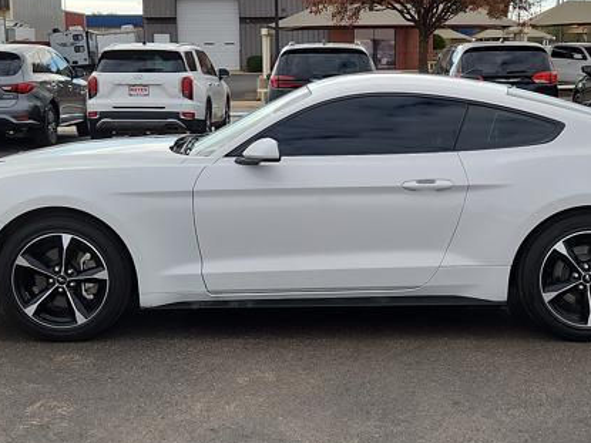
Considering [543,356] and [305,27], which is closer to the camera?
[543,356]

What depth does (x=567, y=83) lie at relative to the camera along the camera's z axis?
3068 cm

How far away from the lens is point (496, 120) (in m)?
5.18

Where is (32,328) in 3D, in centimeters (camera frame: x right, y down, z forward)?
(-144, 59, 519)

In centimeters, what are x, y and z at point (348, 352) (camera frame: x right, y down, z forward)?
(28, 71, 505)

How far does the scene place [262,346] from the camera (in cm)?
518

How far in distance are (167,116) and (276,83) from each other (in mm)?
1847

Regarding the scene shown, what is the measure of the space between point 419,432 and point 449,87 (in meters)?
2.12

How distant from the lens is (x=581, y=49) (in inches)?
1215

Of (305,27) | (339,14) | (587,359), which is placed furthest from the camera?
(305,27)

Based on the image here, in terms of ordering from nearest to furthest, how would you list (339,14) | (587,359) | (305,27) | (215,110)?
(587,359) → (215,110) → (339,14) → (305,27)

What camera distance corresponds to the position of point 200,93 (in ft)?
48.7

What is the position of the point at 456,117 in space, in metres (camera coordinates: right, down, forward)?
(0.89, -0.58, 5.18)

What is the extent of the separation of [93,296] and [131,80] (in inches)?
378

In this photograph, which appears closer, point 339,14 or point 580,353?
point 580,353

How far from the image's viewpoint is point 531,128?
17.0 ft

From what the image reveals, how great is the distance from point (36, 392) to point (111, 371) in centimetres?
41

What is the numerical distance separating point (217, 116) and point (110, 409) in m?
12.6

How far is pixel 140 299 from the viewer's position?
509 cm

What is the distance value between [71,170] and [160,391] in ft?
4.57

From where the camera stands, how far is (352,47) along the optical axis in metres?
14.8

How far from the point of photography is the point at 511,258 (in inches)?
199

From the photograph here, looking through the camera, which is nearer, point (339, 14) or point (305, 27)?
point (339, 14)
